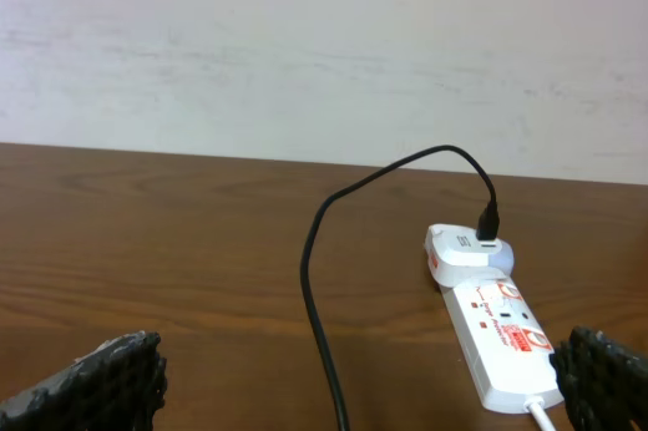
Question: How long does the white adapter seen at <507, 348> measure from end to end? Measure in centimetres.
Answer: 16.1 cm

